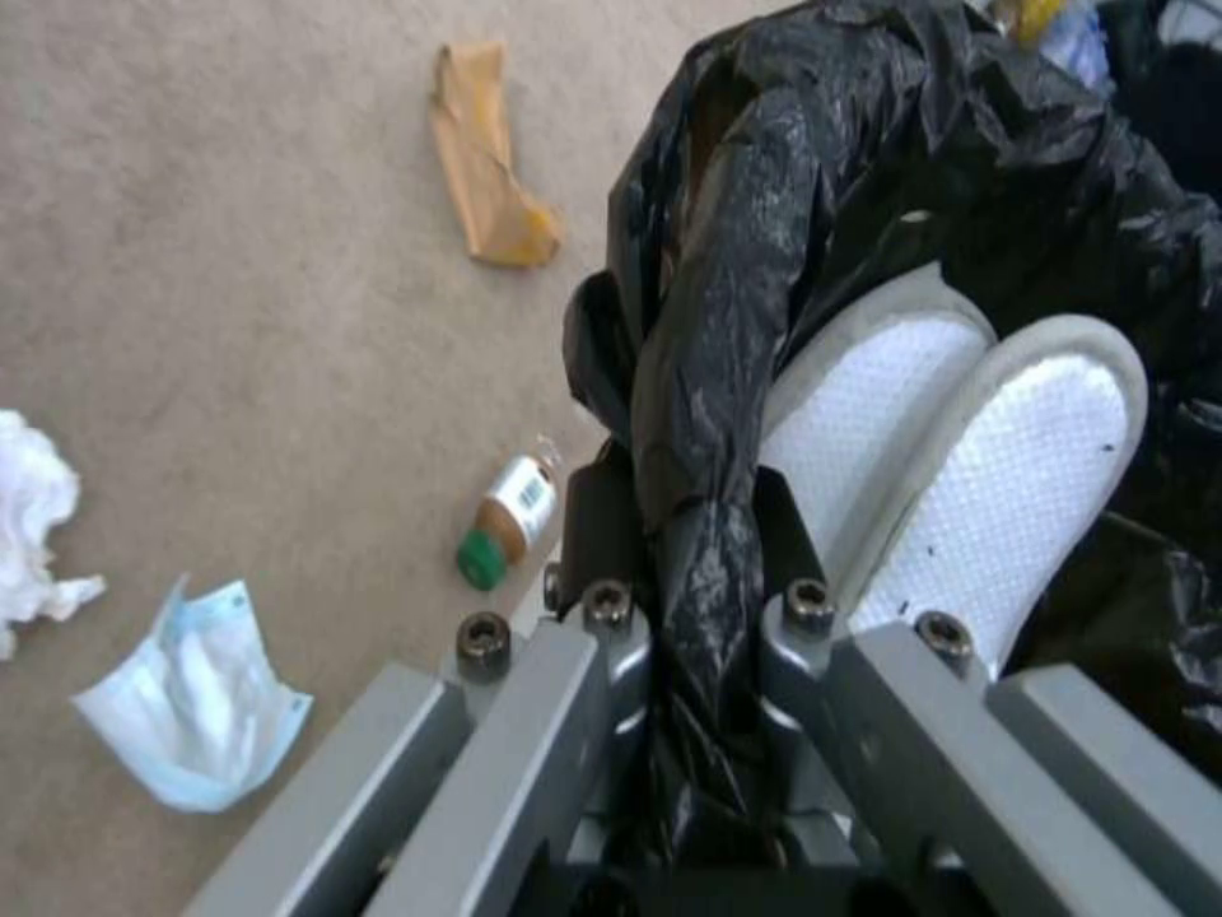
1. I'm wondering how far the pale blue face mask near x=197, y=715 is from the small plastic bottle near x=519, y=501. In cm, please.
about 25.1 centimeters
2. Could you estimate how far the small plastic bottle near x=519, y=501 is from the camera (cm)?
about 53.2 centimeters
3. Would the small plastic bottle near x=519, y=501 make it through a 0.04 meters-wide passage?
no
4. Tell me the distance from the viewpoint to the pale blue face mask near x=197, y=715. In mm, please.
about 381 millimeters
